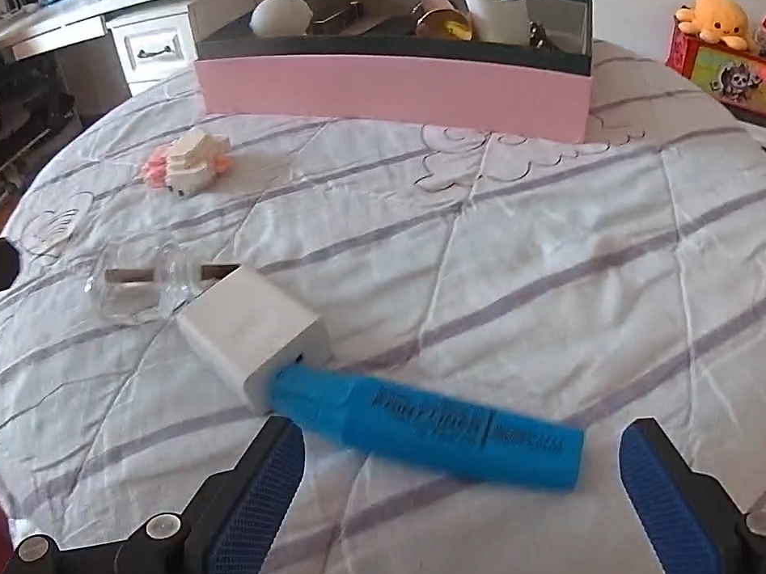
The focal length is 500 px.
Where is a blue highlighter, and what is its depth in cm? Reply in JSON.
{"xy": [376, 415], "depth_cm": 15.0}
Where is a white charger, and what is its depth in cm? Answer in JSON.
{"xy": [246, 328], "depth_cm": 16.7}
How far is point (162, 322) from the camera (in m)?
0.19
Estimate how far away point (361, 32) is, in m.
0.44
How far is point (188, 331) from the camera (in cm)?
16.9
